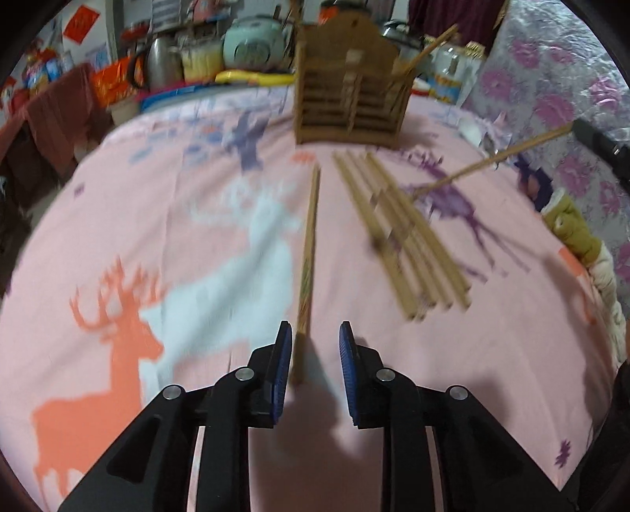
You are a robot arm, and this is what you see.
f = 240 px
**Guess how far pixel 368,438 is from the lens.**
10.6 cm

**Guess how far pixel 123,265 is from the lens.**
15.0 cm

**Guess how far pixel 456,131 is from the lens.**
42.2 cm

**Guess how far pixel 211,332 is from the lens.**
13.3 cm

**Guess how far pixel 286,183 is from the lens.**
22.3 cm

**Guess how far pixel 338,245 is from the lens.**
18.5 cm

